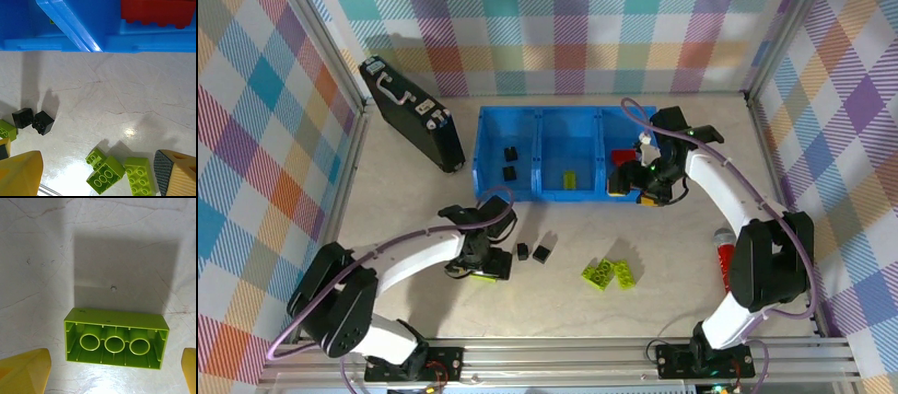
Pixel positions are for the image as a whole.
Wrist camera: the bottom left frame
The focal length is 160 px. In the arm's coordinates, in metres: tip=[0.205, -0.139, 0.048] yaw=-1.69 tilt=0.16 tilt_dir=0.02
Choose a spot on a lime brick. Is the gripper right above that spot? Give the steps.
Lime brick: pixel (116, 339)
Going straight down, the gripper lands at: (116, 345)
Offset right in the image ≈ 0.000 m
Offset up in the image ≈ 0.001 m
Image right, in the arm's axes = (cos(yaw), sin(yaw)) = (cos(-1.69), sin(-1.69)) = (-0.119, -0.993)
Image up, in the arm's axes = (-sin(yaw), cos(yaw)) = (0.993, -0.119)
Move = offset right × image right + offset up × image up = 0.000 × (-0.119, -0.993) + 0.001 × (0.993, -0.119) = (0.001, 0.000) m
Target = tip + move = (0.205, -0.139) + (0.001, 0.000) = (0.206, -0.139) m
Length of the move = √(0.001² + 0.000²) = 0.001 m
Lined up (within 0.02 m)? 0.001 < 0.02, so yes
